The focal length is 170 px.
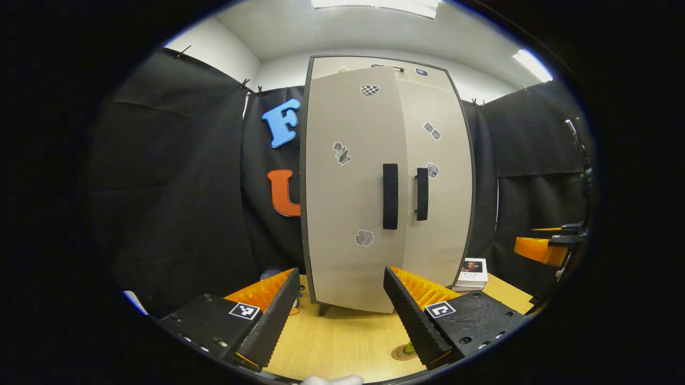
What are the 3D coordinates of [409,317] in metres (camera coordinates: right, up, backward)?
(0.042, -0.086, -0.072)

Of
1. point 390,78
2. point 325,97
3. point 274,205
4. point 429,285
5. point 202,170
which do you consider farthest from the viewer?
point 274,205

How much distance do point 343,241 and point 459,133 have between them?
18.06 inches

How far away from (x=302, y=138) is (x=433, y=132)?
1.115ft

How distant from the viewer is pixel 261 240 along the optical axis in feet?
3.317

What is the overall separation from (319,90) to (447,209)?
0.500 metres

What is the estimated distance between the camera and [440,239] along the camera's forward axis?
375 millimetres

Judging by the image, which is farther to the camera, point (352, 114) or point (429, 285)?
point (352, 114)

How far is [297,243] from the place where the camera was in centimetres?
103.0

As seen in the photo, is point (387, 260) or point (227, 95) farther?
point (227, 95)

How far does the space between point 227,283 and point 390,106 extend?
1179mm

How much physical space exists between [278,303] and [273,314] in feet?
0.041

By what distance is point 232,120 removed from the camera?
0.809 meters

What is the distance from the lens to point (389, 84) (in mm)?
316

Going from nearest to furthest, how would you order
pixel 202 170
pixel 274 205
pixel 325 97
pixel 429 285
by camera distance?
pixel 429 285
pixel 325 97
pixel 202 170
pixel 274 205

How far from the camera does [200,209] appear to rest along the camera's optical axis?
0.632 metres

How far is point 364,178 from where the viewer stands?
366 mm

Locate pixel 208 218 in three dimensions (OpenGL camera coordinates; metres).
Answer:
(-0.677, -0.143, -0.677)

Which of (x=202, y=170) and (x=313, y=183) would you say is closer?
(x=313, y=183)

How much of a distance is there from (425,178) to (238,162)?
102.7cm

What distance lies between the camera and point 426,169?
313 mm

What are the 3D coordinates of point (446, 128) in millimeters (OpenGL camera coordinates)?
(276, 194, -357)

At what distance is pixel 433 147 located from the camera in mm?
351
